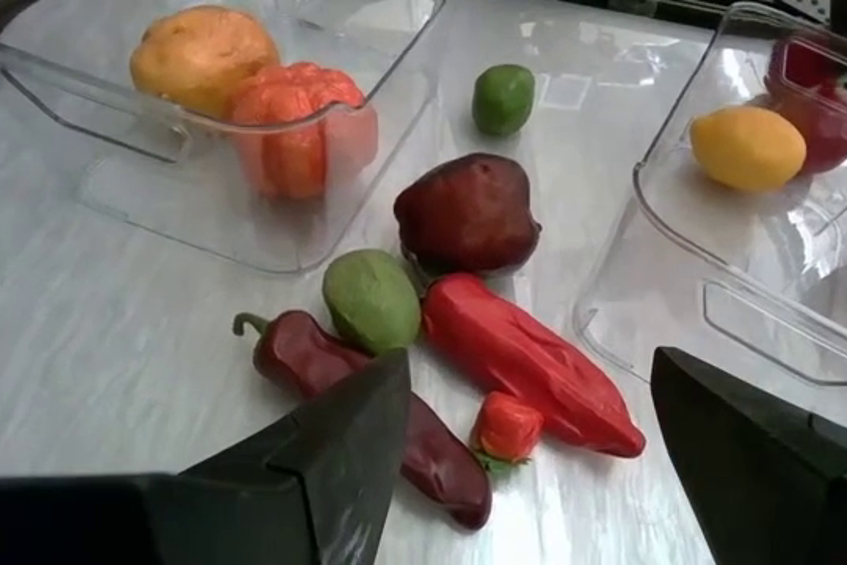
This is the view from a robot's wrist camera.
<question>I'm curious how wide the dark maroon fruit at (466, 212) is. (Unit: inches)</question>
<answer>2.7</answer>
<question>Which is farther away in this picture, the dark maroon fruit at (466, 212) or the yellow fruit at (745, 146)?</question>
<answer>yellow fruit</answer>
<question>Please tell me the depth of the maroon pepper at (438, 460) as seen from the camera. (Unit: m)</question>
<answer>0.207</answer>
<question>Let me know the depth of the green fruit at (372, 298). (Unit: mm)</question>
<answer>230</answer>
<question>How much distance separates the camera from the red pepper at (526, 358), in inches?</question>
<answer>9.5</answer>
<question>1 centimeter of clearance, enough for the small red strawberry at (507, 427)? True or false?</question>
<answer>false</answer>
